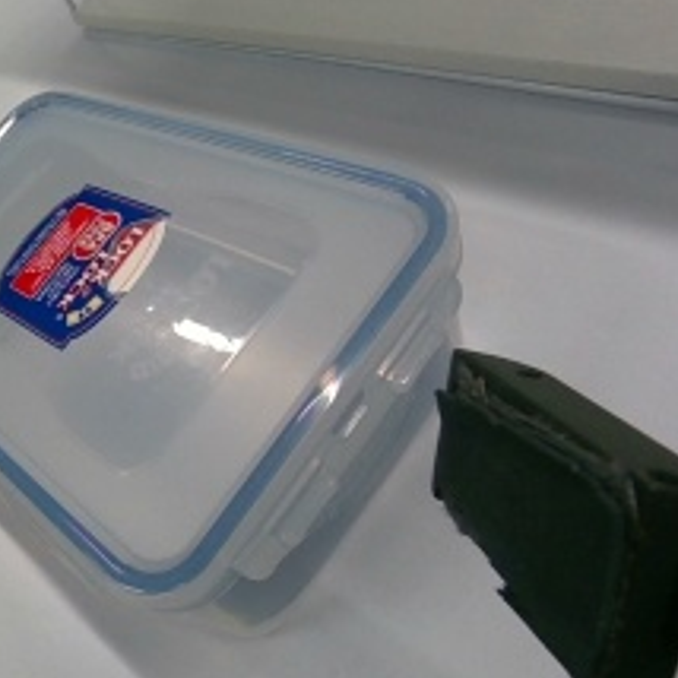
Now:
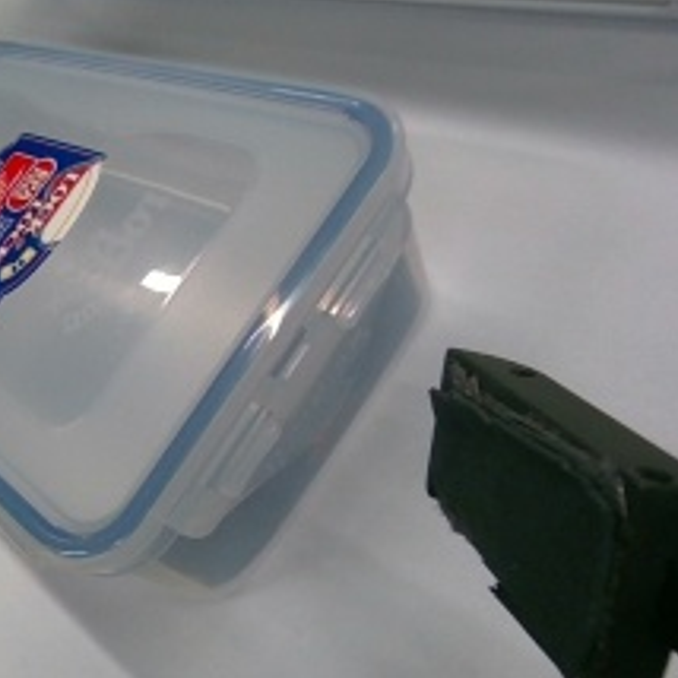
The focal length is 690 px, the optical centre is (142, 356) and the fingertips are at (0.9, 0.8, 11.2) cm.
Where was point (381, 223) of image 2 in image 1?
[435, 297]
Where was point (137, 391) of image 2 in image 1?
[204, 441]
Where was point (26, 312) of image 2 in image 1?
[94, 357]
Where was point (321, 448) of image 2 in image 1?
[357, 496]
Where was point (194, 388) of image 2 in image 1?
[260, 441]
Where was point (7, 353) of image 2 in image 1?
[75, 395]
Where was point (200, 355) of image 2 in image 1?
[265, 410]
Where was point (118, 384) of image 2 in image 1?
[186, 433]
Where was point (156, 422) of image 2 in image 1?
[224, 471]
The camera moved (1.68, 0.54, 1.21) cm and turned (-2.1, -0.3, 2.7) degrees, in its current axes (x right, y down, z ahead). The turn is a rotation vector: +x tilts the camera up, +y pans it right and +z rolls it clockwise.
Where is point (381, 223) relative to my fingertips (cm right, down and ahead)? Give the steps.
Same point in image 1: (435, 297)
Lens distortion: small
Corrected for the turn = (435, 297) rotated by (2.1, 0.3, -2.7) degrees = (437, 257)
Disparity in x = 437 − 381 = 56 px
Pixels from centre = 437 − 142 = 295 px
Depth = (focal length × move right − pixels from centre × move ahead) ÷ disparity = (690 × 1.68 − 295 × 1.21) ÷ 56 = (1159.2 − 356.95) ÷ 56 = 802.25 ÷ 56 = 14.3 cm
Right of the camera = (x − centre x) × depth ÷ focal length = (381 − 142) × 14.3 ÷ 690 = 5.0 cm
Down from the camera = (y − centre y) × depth ÷ focal length = (223 − 356) × 14.3 ÷ 690 = -2.8 cm
Offset = (right, down, depth) − fingertips = (5.0, -2.8, 14.3) − (0.9, 0.8, 11.2) = (4.1, -3.6, 3.1) cm
Between the fingers? no
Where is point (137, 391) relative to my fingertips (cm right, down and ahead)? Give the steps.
Same point in image 1: (204, 441)
Lens distortion: small
Corrected for the turn = (204, 441) rotated by (2.1, 0.3, -2.7) degrees = (211, 412)
Disparity in x = 211 − 137 = 74 px
Pixels from centre = 211 − 142 = 69 px
Depth = (focal length × move right − pixels from centre × move ahead) ÷ disparity = (690 × 1.68 − 69 × 1.21) ÷ 74 = (1159.2 − 83.49) ÷ 74 = 1075.71 ÷ 74 = 14.5 cm
Right of the camera = (x − centre x) × depth ÷ focal length = (137 − 142) × 14.5 ÷ 690 = -0.1 cm
Down from the camera = (y − centre y) × depth ÷ focal length = (391 − 356) × 14.5 ÷ 690 = 0.7 cm
Offset = (right, down, depth) − fingertips = (-0.1, 0.7, 14.5) − (0.9, 0.8, 11.2) = (-1.0, -0.1, 3.3) cm
Between the fingers? no
